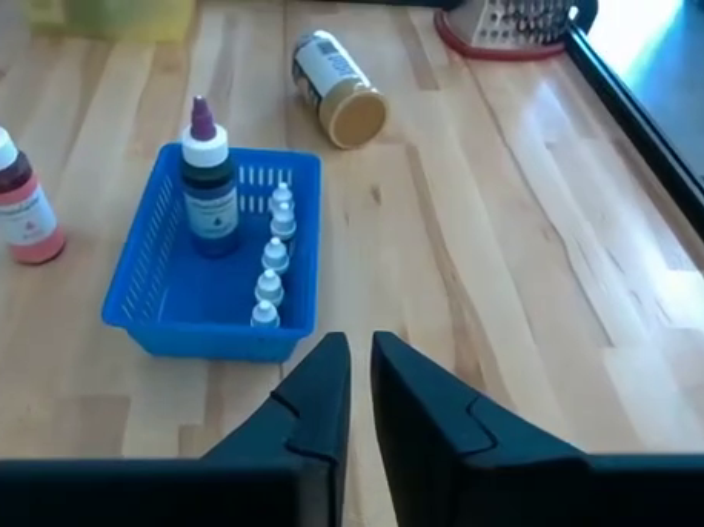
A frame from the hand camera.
Suppose a fan blew on the blue basket at 179,301 from the side that faces the centre of the picture. Which way would it get pushed, right or left? -> left
Suppose I mirror this picture across its vertical axis. Would the small purple-tipped bottle at 206,163 then appear on the right or left? -> right
Suppose the arm on whichever side of the frame is closer handles the small purple-tipped bottle at 206,163. Is that the right-side arm? -> no
